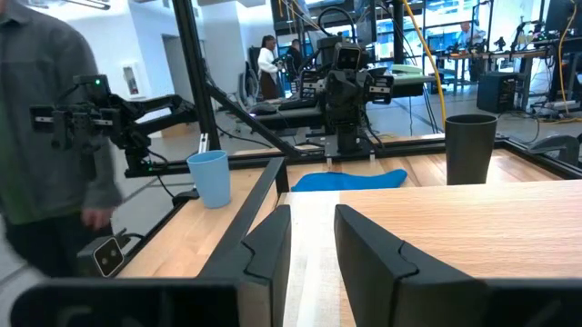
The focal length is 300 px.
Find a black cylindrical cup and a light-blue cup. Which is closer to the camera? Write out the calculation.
Black cylindrical cup: at (469, 128), depth ≈ 48.6 cm
Light-blue cup: at (209, 163), depth ≈ 55.4 cm
Compare the depths: 48.6 < 55.4
Answer: black cylindrical cup
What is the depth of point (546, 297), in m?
0.04
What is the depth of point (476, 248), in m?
0.16
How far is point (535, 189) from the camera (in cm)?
21.1
